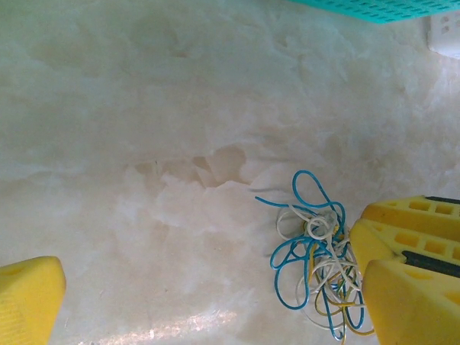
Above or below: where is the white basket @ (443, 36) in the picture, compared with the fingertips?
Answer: above
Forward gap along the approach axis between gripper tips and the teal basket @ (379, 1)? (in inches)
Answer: 6.9 in
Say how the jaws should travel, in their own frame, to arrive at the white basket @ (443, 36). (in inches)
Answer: right 9.2 in, then up 2.2 in, then forward 10.3 in
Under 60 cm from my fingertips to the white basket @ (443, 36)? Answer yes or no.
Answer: yes
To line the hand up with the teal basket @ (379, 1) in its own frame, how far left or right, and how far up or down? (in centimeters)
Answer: right 11.9 cm, then up 8.4 cm
